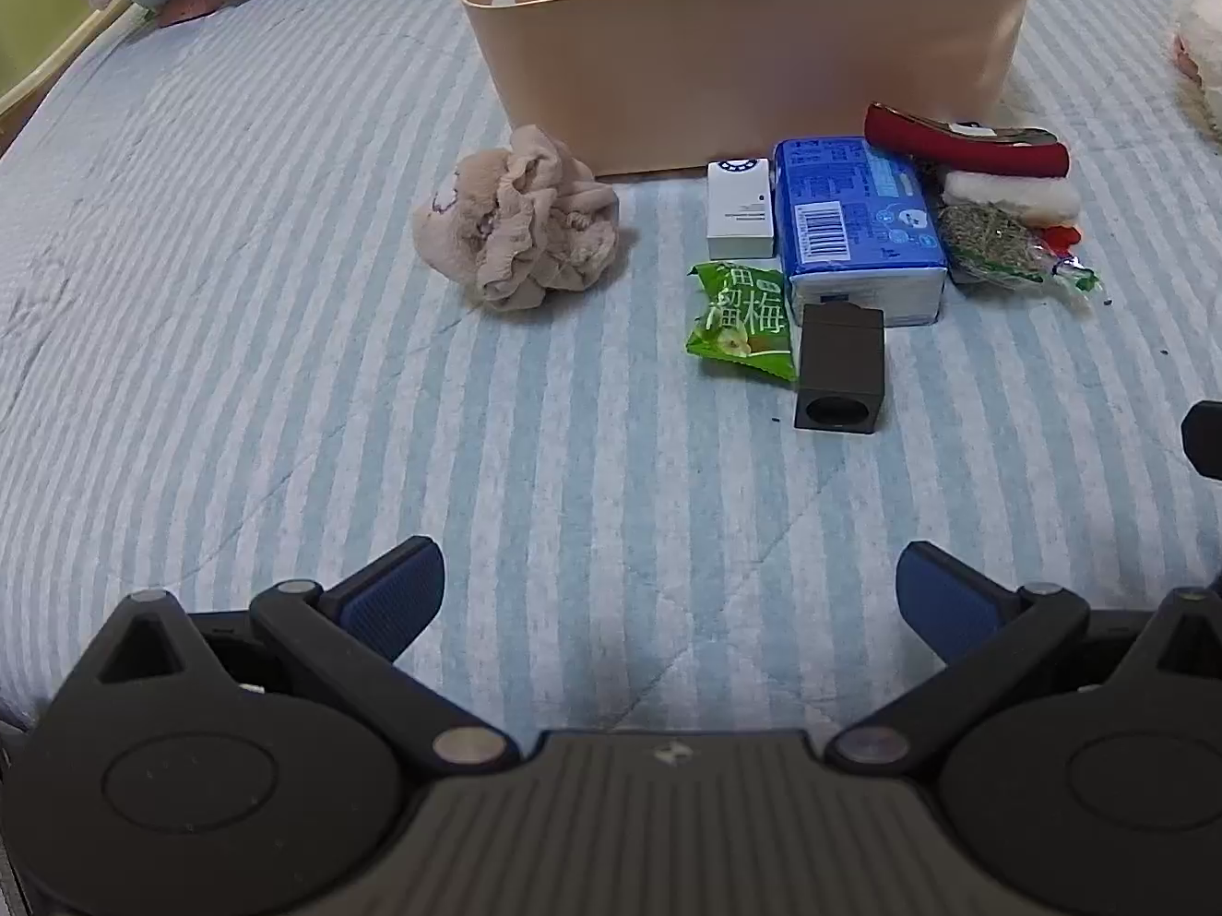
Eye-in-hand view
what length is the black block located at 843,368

The length of the black block located at 843,368 is about 5.1cm.

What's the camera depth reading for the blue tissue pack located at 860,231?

The blue tissue pack located at 860,231 is at a depth of 27.9cm.

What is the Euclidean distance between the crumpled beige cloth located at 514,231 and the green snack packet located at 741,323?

The crumpled beige cloth located at 514,231 and the green snack packet located at 741,323 sit about 10.1cm from each other.

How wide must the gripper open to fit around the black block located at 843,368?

The physical width of the black block located at 843,368 comes out to 3.3cm.

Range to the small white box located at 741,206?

The camera is separated from the small white box located at 741,206 by 32.6cm.

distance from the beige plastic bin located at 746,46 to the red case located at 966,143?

The vector from the beige plastic bin located at 746,46 to the red case located at 966,143 has a length of 11.1cm.

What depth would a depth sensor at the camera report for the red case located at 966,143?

From the viewpoint of this photo, the red case located at 966,143 is 28.8cm away.

